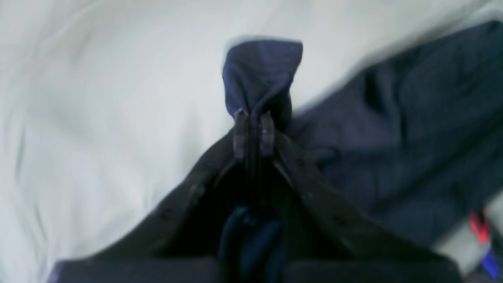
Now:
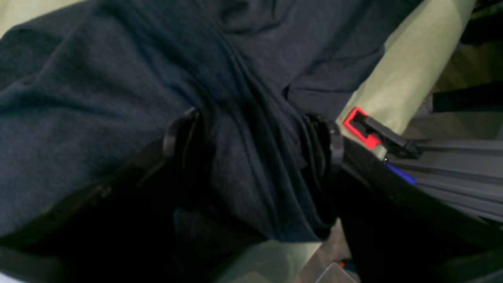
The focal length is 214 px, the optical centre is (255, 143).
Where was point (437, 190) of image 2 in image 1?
out of view
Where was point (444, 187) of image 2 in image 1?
out of view
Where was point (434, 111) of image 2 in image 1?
out of view
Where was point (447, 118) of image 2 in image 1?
out of view
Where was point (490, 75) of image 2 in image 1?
out of view
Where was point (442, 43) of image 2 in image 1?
out of view
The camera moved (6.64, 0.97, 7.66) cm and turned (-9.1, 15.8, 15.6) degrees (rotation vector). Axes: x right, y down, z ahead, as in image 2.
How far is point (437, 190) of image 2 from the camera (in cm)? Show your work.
In image 1: out of view, so can't triangulate
Estimated depth ≈ 23.7 cm
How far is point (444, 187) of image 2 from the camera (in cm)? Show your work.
In image 1: out of view, so can't triangulate
Estimated depth ≈ 22.6 cm
